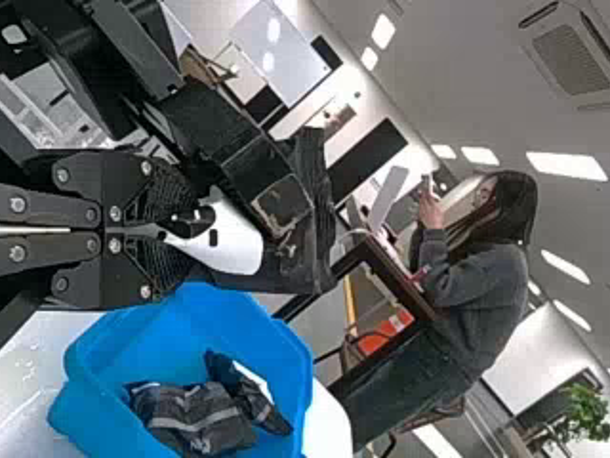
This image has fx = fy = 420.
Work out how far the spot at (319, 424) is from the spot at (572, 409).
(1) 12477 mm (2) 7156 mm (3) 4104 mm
(2)
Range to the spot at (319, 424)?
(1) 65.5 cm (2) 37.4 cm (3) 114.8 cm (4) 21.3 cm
(1)
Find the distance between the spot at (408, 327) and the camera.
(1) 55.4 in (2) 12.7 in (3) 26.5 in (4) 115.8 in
(1)
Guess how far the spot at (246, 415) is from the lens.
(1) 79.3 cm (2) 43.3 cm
(2)
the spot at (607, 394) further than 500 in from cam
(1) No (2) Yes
(1)
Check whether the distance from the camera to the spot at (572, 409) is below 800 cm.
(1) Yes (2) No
(1)
